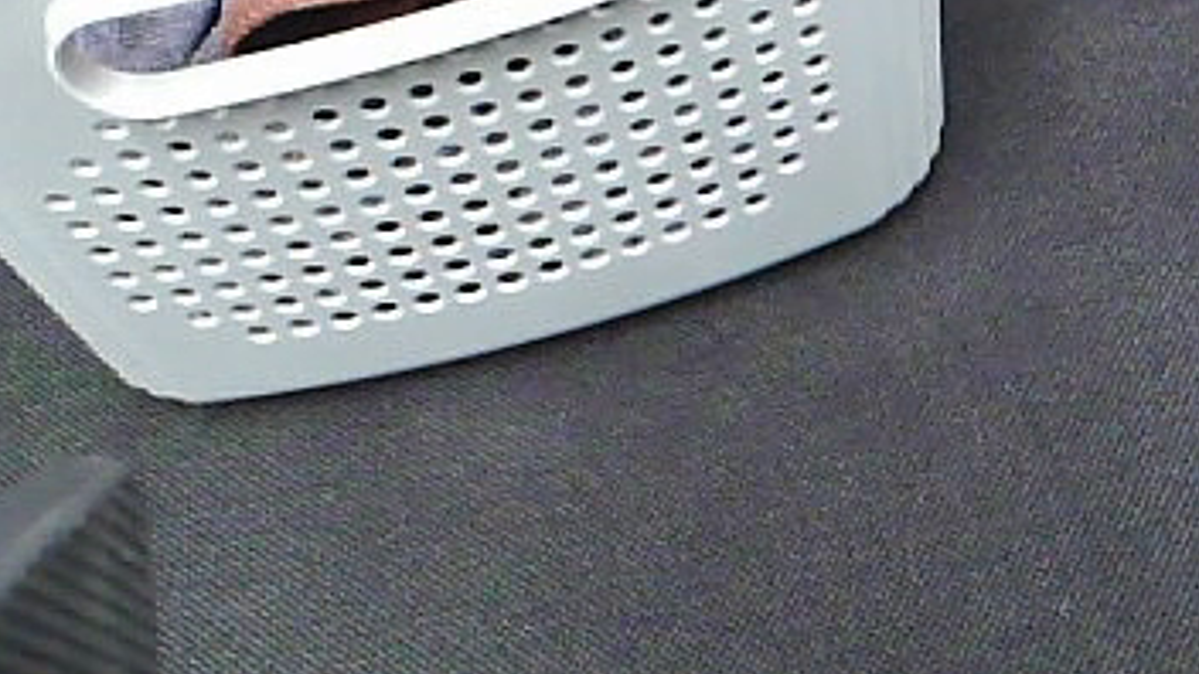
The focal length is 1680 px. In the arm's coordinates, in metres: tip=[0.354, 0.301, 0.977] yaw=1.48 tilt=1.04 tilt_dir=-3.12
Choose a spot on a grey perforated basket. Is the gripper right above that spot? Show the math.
Grey perforated basket: at (502, 144)
Spot straight below the gripper: below the picture
Gap right in the picture ≈ -0.070 m
Gap up in the picture ≈ 0.174 m
Picture right, in the arm's axes = (cos(yaw), sin(yaw)) = (cos(1.48), sin(1.48)) = (0.091, 0.996)
Picture up, in the arm's axes = (-sin(yaw), cos(yaw)) = (-0.996, 0.091)
Move = gap right × picture right + gap up × picture up = -0.070 × (0.091, 0.996) + 0.174 × (-0.996, 0.091) = (-0.180, -0.054) m
Goal = tip + move = (0.354, 0.301) + (-0.180, -0.054) = (0.174, 0.247) m
Distance to move = √((-0.180)² + (-0.054)²) = 0.188 m
Lined up (within 0.02 m)? 0.188 ≥ 0.02, so no
